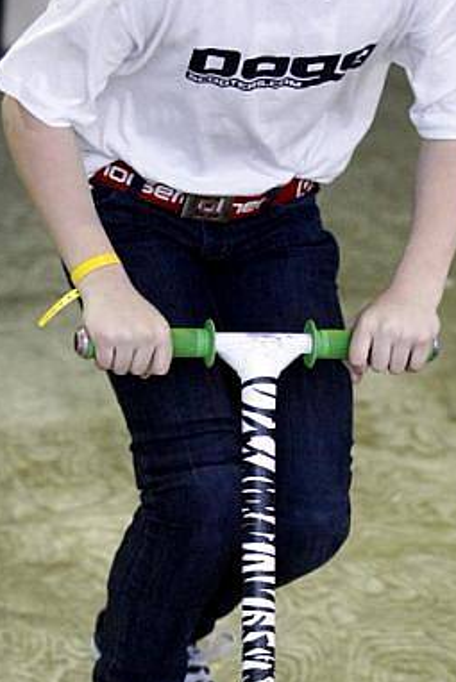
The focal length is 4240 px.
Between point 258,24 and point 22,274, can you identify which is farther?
point 22,274

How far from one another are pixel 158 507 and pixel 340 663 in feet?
5.14

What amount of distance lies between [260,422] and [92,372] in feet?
14.0

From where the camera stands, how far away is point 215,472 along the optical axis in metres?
5.25

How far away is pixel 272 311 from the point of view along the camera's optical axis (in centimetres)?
548

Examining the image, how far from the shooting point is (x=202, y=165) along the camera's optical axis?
5.43 metres

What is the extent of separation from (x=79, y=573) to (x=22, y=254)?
356cm

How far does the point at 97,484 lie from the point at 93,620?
3.68ft

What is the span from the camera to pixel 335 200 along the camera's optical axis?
11.8 meters

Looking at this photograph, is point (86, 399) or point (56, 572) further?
point (86, 399)

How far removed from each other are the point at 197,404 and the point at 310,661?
5.37 ft

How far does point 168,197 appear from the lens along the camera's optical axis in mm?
5453

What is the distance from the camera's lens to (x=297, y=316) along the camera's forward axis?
5464 millimetres

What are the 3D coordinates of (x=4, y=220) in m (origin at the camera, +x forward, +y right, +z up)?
(11.50, -0.61, 0.33)

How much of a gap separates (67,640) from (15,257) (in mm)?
3979

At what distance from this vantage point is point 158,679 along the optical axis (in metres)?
5.60

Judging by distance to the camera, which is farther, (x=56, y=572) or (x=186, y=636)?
(x=56, y=572)

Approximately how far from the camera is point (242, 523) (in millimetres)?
5235

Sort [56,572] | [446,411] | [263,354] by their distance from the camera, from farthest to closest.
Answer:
1. [446,411]
2. [56,572]
3. [263,354]

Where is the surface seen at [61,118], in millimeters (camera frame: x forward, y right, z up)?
(5161, -203, 271)

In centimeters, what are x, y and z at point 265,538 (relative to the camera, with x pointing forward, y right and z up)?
(517, 5, -24)

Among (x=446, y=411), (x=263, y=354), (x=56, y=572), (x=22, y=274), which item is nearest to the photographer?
(x=263, y=354)

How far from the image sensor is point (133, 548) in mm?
5505
